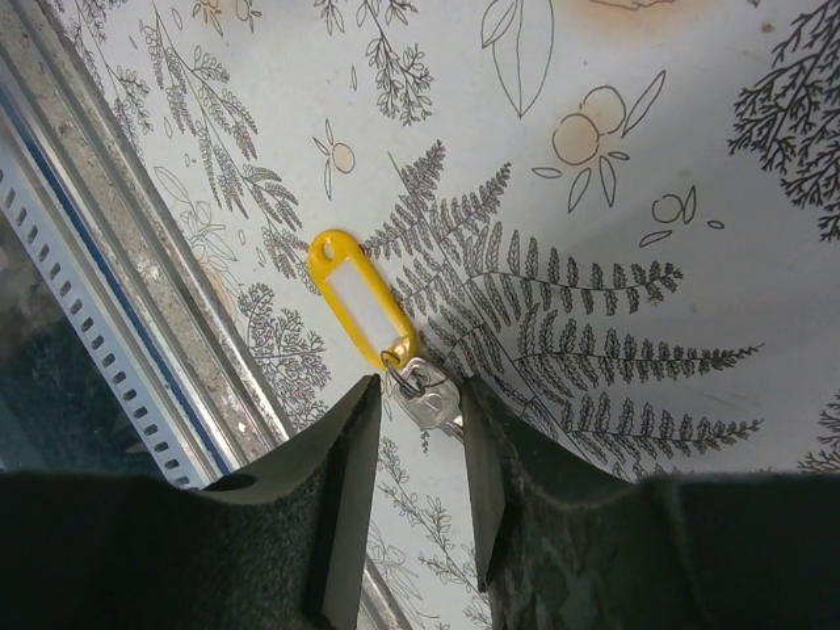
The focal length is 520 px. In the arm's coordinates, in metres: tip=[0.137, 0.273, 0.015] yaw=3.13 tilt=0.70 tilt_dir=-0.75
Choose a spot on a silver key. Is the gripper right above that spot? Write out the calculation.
Silver key: pixel (431, 400)
Spot straight below the gripper: (434, 374)
Gap right in the image ≈ -0.001 m
Gap up in the image ≈ -0.010 m
Image right, in the arm's axes = (cos(yaw), sin(yaw)) = (cos(3.13), sin(3.13)) = (-1.000, 0.012)
Image up, in the arm's axes = (-sin(yaw), cos(yaw)) = (-0.012, -1.000)
Move = gap right × image right + gap up × image up = -0.001 × (-1.000, 0.012) + (-0.010) × (-0.012, -1.000) = (0.001, 0.010) m
Target = tip + move = (0.137, 0.273) + (0.001, 0.010) = (0.138, 0.283) m
Distance to move = √(0.001² + 0.010²) = 0.010 m
Lined up (within 0.02 m)? 0.010 < 0.02, so yes
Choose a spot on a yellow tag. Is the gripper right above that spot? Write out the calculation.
Yellow tag: pixel (352, 292)
Spot straight below the gripper: (434, 374)
Gap right in the image ≈ -0.029 m
Gap up in the image ≈ 0.021 m
Image right, in the arm's axes = (cos(yaw), sin(yaw)) = (cos(3.13), sin(3.13)) = (-1.000, 0.012)
Image up, in the arm's axes = (-sin(yaw), cos(yaw)) = (-0.012, -1.000)
Move = gap right × image right + gap up × image up = -0.029 × (-1.000, 0.012) + 0.021 × (-0.012, -1.000) = (0.029, -0.021) m
Target = tip + move = (0.137, 0.273) + (0.029, -0.021) = (0.166, 0.252) m
Distance to move = √(0.029² + (-0.021)²) = 0.036 m
Lined up (within 0.02 m)? 0.036 ≥ 0.02, so no
